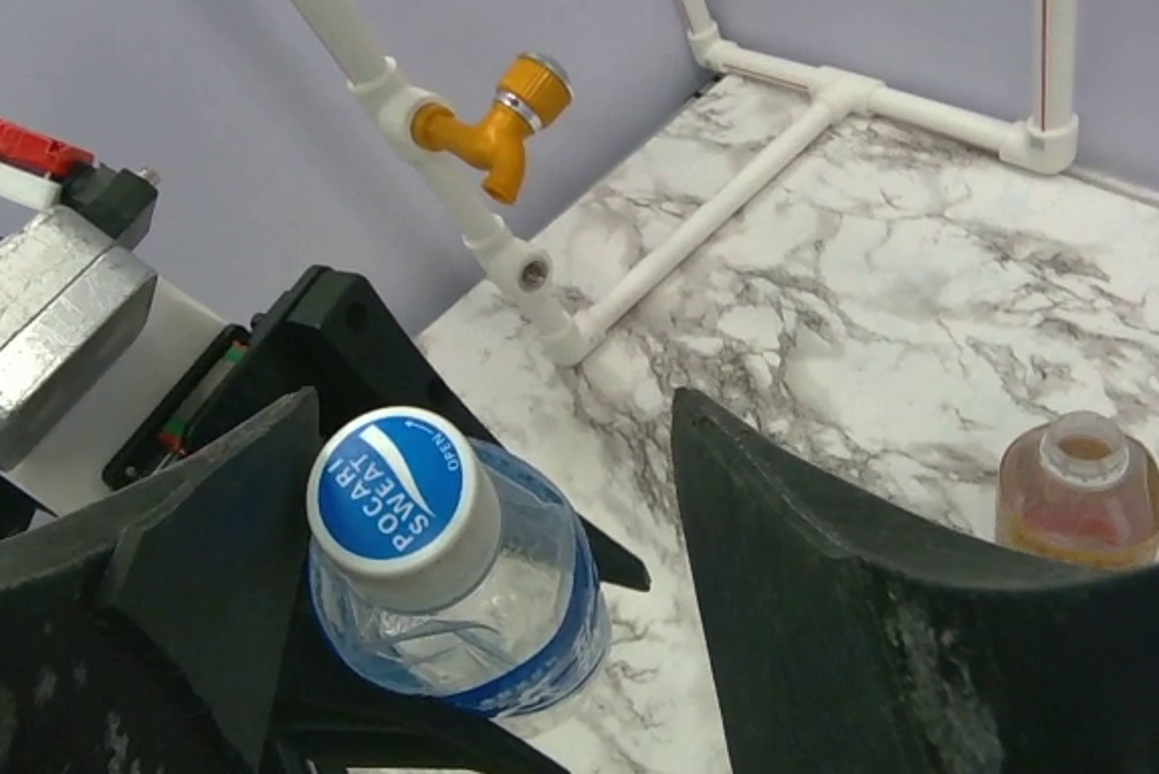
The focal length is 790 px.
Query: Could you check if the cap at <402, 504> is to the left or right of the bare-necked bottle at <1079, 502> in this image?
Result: Left.
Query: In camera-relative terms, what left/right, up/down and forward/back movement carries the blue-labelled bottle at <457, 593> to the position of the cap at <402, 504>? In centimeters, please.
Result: 0.8 centimetres left, 1.7 centimetres up, 0.8 centimetres back.
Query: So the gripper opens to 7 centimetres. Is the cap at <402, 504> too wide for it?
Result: No.
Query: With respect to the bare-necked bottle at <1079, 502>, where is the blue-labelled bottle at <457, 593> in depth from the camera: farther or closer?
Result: Closer.
